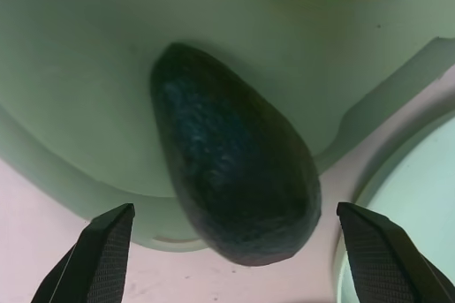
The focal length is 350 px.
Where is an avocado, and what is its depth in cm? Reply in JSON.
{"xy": [236, 176], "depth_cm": 11.4}
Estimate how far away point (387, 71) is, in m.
0.17
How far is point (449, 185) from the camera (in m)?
0.21
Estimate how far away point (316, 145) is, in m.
0.18
